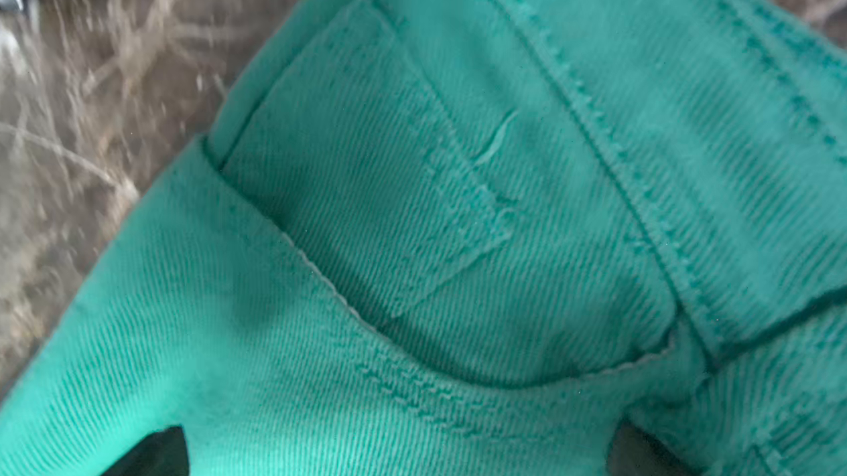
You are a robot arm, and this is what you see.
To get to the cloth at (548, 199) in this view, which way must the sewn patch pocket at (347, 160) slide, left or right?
Right

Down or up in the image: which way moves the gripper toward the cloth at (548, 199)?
Up

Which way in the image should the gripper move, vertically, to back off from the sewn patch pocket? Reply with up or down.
Down

